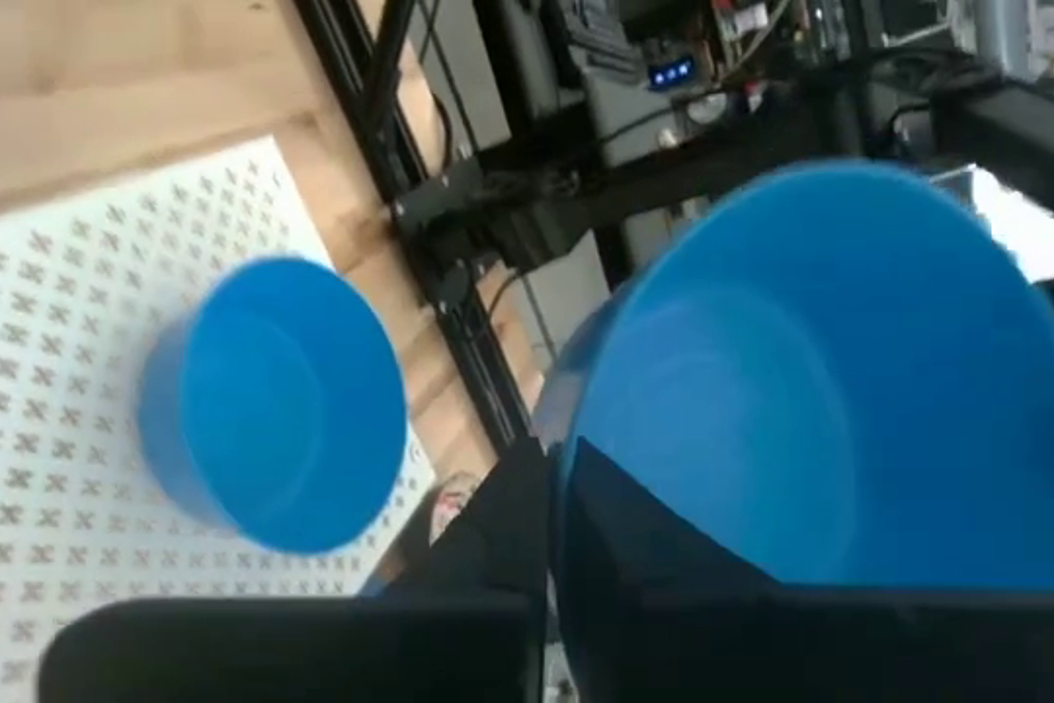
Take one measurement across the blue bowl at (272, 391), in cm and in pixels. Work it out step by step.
Actual size ≈ 11.7 cm
Opposite edges: (153, 351), (402, 449)
Size in pixels = √((402 − 153)² + (449 − 351)²) = 268 px
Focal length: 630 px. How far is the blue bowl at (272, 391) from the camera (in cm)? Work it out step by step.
Distance from the camera = focal length × actual size / size in pixels = 630 × 11.7 / 268 = 27.5 cm
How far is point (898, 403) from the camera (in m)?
0.15
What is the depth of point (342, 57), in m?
0.59
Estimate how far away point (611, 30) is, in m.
1.20
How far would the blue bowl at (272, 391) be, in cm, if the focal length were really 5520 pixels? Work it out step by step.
Distance from the camera = focal length × actual size / size in pixels = 5520 × 11.7 / 268 = 241.0 cm
